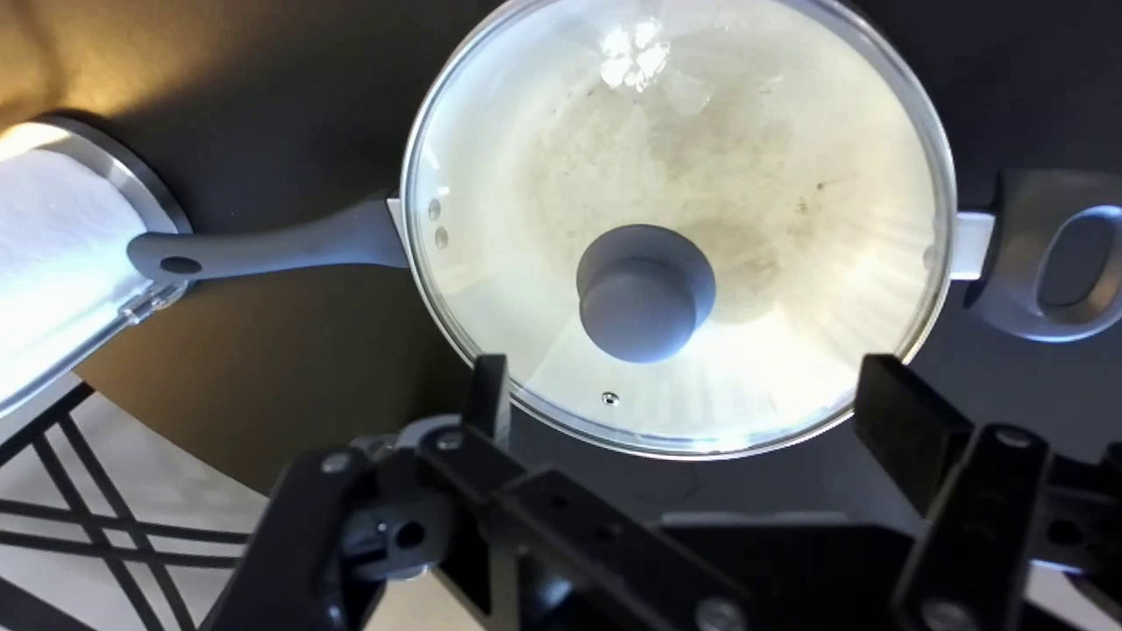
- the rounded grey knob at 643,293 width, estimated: 6.4 centimetres
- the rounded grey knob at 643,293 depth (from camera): 27.6 centimetres
